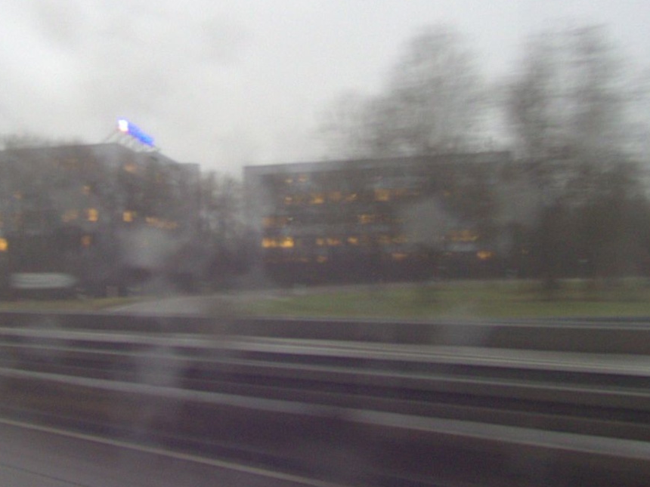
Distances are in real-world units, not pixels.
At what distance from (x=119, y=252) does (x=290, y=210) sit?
71.1 ft

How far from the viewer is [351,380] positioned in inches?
252

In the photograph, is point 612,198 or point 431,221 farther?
point 612,198

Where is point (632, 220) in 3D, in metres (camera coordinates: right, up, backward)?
(13.47, 0.93, -36.52)

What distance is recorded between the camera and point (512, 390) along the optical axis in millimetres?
5847

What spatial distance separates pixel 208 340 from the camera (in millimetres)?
7473

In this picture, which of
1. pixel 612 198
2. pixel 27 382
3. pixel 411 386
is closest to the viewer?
pixel 411 386

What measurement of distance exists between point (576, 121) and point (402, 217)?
857cm

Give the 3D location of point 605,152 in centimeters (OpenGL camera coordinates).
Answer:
(1134, 362, -3367)

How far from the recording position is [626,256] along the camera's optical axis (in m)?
39.9

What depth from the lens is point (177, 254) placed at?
69345 mm

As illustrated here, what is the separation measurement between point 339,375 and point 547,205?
104 ft

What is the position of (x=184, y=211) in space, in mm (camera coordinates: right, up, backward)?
(-13884, 3078, -72812)

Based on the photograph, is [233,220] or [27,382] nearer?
[27,382]

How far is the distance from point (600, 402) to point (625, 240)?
36.6 metres

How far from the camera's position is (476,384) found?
19.7ft

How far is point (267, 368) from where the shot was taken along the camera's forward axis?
6.95 metres

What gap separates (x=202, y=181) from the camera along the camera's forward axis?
255 feet

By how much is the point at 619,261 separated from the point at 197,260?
4185 cm

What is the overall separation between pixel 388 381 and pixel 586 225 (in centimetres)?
3768

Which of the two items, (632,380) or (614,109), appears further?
(614,109)

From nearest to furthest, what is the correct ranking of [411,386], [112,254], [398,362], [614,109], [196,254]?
[411,386] → [398,362] → [614,109] → [112,254] → [196,254]

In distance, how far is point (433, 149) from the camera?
36.0m
